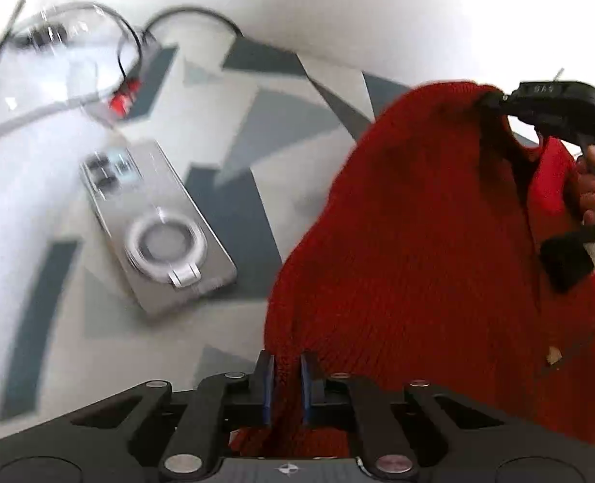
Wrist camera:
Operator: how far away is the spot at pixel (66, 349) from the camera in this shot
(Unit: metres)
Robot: 0.192
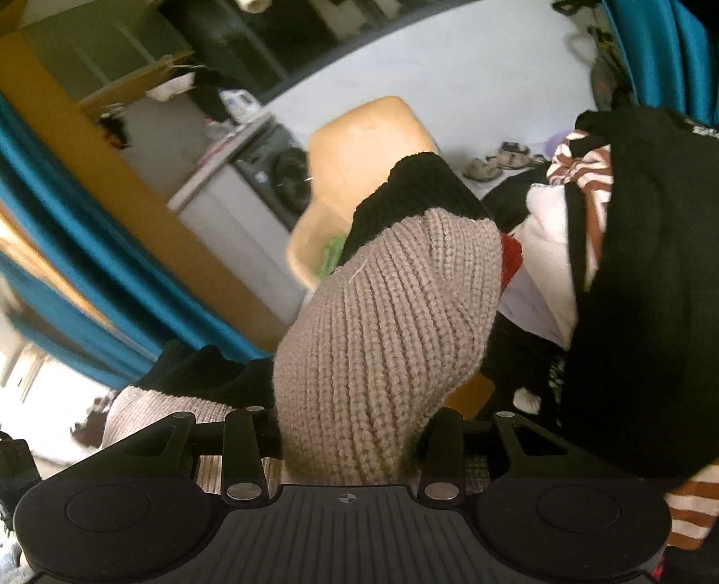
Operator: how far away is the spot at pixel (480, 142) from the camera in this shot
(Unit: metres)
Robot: 1.814
